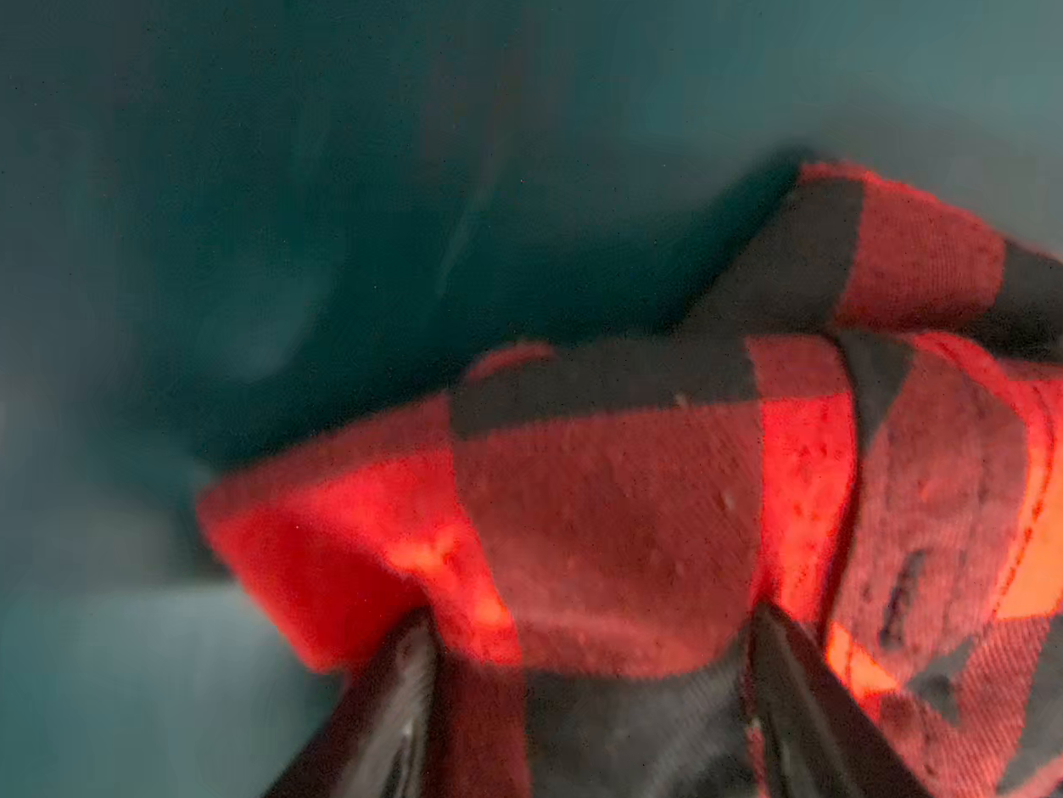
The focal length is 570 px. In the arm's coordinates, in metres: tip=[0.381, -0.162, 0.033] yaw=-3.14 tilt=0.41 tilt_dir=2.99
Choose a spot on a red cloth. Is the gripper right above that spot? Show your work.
Red cloth: at (910, 444)
Going straight down, the gripper lands at: (591, 660)
Error right in the image ≈ 0.055 m
Error up in the image ≈ 0.029 m
Image right, in the arm's axes = (cos(yaw), sin(yaw)) = (cos(-3.14), sin(-3.14)) = (-1.000, -0.002)
Image up, in the arm's axes = (-sin(yaw), cos(yaw)) = (0.002, -1.000)
Move = error right · image right + error up · image up = 0.055 · (-1.000, -0.002) + 0.029 · (0.002, -1.000) = (-0.055, -0.029) m
Target = tip + move = (0.381, -0.162) + (-0.055, -0.029) = (0.326, -0.191) m
Distance to move = √((-0.055)² + (-0.029)²) = 0.062 m
Lined up (within 0.02 m)? 0.062 ≥ 0.02, so no
